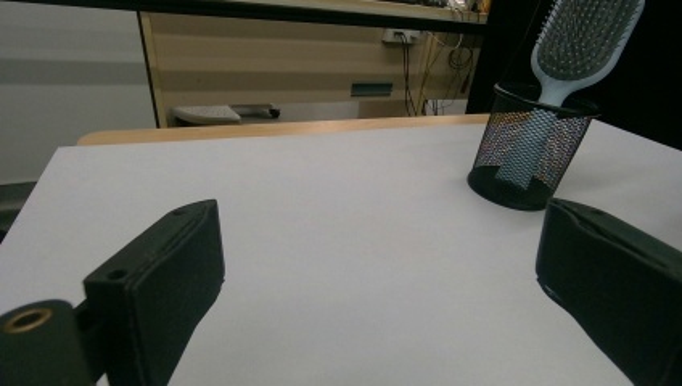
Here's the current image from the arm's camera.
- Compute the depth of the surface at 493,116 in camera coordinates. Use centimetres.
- 32.2 centimetres
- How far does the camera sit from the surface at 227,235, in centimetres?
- 25.1 centimetres
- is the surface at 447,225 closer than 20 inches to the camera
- yep
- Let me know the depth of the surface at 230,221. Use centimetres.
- 26.6 centimetres
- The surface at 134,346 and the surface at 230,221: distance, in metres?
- 0.213 metres
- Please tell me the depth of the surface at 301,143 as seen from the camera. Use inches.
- 15.9 inches
